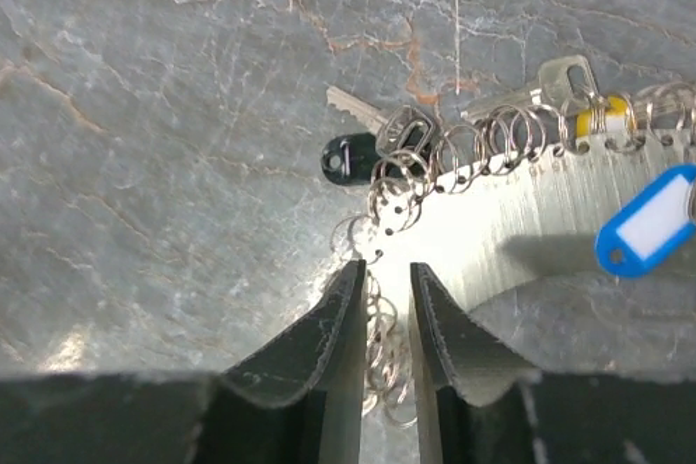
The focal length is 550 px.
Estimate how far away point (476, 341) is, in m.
0.09
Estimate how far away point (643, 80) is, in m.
0.21
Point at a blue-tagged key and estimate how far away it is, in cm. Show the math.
Location: (651, 227)
Edge pixels: (606, 268), (690, 192)
Apparent size = sqrt((690 - 606)^2 + (268 - 192)^2) = 113 px
Real size: about 4.1 cm
Distance = focal length * real size / apparent size = 550 * 4.1 / 113 = 20.0 cm
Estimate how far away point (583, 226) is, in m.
0.21
